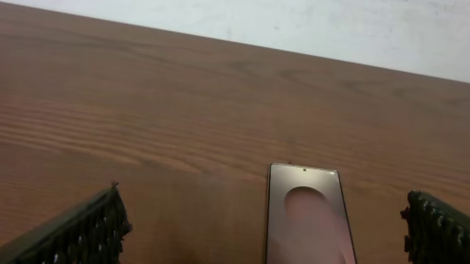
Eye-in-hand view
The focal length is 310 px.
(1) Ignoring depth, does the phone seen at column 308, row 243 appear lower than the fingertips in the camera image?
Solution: yes
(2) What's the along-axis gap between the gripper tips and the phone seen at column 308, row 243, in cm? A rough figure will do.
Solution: 12 centimeters
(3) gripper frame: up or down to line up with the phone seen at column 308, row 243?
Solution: down
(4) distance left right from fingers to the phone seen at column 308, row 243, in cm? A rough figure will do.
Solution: 3 centimeters right
